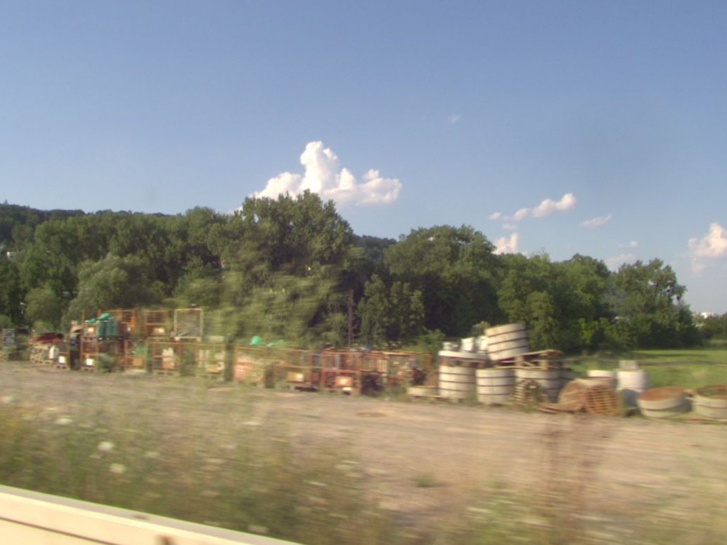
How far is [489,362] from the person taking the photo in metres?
15.4

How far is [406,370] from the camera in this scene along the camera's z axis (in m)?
16.8

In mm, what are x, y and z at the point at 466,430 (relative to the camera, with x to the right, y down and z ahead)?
(1500, 2248, 10185)

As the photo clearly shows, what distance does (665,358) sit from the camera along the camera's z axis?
1621 cm

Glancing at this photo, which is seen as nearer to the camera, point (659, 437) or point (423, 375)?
point (659, 437)

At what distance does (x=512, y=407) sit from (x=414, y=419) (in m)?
2.74

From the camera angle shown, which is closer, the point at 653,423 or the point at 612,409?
the point at 653,423

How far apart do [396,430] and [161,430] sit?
11.4ft

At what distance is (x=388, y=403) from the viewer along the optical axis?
13.8 meters

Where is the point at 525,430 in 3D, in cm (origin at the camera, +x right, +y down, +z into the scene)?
(242, 229, 1051)

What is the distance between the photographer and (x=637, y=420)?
12.2 metres

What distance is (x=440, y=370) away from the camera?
16.1m

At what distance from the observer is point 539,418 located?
11.9m

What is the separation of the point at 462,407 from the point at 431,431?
11.4ft

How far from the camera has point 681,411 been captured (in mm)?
11976

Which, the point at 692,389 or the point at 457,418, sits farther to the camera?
the point at 692,389

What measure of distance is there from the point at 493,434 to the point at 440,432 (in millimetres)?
755

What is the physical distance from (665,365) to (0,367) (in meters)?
19.9

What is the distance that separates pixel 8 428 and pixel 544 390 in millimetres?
10371

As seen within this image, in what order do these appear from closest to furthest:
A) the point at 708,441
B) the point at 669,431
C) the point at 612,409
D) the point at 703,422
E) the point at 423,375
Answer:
the point at 708,441 < the point at 669,431 < the point at 703,422 < the point at 612,409 < the point at 423,375

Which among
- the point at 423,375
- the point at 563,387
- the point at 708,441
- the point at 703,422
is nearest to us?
the point at 708,441

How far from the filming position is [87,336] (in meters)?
21.7

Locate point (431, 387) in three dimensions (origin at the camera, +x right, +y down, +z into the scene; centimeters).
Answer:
(149, 245, 1524)
